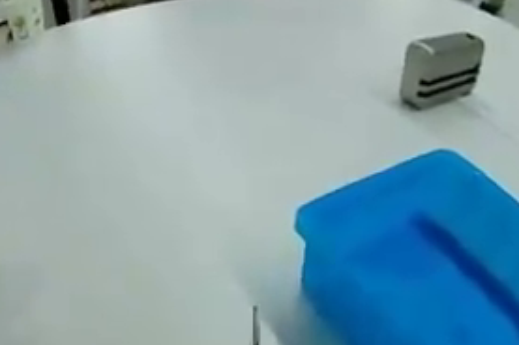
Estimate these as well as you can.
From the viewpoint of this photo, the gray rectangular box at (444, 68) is 0.335 m away.
